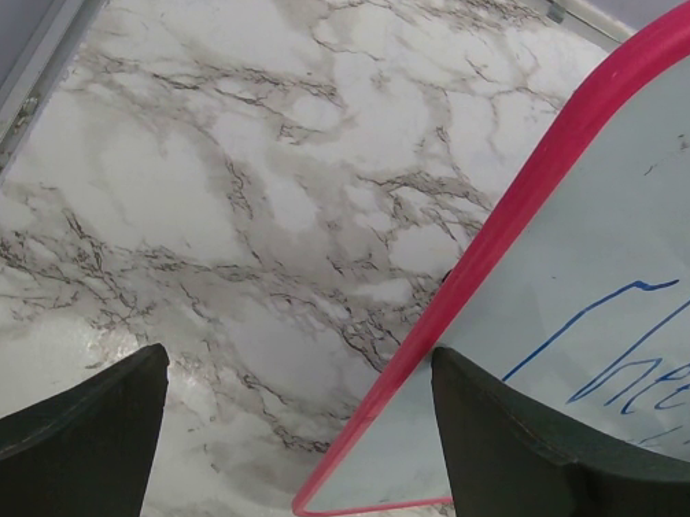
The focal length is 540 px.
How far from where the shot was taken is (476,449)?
0.346 feet

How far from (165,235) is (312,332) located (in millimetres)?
110

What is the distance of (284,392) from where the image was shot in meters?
0.327

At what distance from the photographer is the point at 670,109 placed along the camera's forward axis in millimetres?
93

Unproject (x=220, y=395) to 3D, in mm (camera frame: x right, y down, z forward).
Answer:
(-75, 82, 315)

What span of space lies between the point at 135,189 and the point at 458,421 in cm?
27.5

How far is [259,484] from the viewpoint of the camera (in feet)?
1.012

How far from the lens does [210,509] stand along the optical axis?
29.7cm

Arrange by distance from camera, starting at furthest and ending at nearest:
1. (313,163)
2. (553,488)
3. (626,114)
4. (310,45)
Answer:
(310,45)
(313,163)
(626,114)
(553,488)

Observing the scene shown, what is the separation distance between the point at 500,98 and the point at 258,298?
0.257 meters

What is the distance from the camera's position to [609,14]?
1.676ft

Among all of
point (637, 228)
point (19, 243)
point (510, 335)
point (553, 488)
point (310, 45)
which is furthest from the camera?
point (310, 45)

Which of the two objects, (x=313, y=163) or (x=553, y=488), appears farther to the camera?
(x=313, y=163)

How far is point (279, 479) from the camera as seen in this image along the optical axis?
1.027 feet

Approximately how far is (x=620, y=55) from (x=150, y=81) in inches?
12.94

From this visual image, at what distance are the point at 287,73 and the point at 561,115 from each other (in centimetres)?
32.2

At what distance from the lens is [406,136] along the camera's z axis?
40.4 cm

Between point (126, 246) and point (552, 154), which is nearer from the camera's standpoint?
point (552, 154)

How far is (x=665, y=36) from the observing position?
8.1 centimetres

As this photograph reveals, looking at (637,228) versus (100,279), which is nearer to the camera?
(637,228)

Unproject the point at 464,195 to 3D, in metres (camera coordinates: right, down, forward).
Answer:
(0.088, -0.046, 0.406)

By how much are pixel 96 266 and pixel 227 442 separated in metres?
0.130

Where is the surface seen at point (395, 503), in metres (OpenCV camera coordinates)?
(0.029, 0.143, 0.305)
